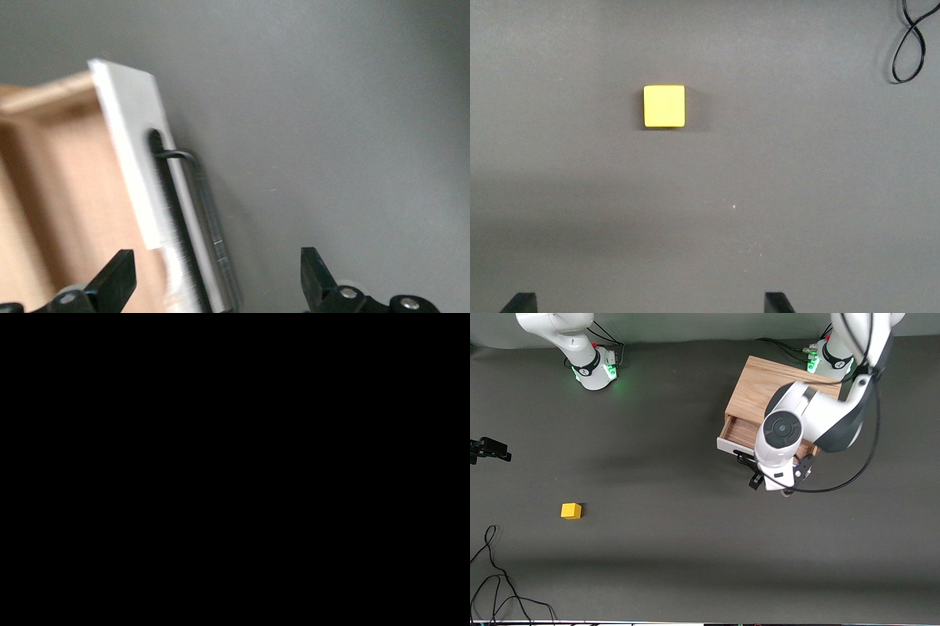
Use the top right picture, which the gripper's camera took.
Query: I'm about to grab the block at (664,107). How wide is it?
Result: 0.05 m wide.
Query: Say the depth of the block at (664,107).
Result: 0.47 m or so.
